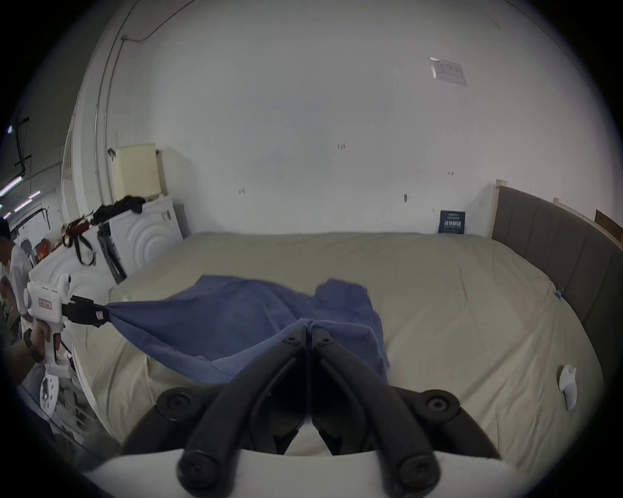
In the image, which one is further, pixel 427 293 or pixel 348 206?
pixel 348 206

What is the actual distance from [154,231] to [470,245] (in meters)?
1.870

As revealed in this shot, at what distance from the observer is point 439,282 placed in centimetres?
48.4

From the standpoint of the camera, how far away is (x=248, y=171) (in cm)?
102.1

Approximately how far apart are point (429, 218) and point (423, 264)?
0.460 metres

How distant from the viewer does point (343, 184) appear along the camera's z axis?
3.079 feet

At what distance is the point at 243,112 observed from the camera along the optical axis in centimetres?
86.0

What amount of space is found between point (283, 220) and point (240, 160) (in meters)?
0.472

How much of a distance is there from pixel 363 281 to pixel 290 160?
0.759 metres

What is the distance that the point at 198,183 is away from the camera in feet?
3.715

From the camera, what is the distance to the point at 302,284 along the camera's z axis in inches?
22.35

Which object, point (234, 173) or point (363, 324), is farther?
point (234, 173)

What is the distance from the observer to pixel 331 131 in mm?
831

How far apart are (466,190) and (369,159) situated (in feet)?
1.959

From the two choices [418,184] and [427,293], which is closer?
[427,293]

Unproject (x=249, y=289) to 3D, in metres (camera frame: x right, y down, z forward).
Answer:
(-0.188, 0.120, 0.529)

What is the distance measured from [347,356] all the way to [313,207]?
99.6 cm

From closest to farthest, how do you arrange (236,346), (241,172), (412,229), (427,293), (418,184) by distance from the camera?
1. (236,346)
2. (427,293)
3. (418,184)
4. (412,229)
5. (241,172)

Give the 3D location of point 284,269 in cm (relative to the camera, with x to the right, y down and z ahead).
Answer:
(-10.1, 7.2, 66.6)

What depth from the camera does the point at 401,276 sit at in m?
0.551

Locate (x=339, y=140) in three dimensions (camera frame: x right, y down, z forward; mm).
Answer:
(144, -563, 843)

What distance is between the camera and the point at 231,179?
41.94 inches

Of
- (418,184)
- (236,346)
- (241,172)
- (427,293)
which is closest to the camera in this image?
(236,346)
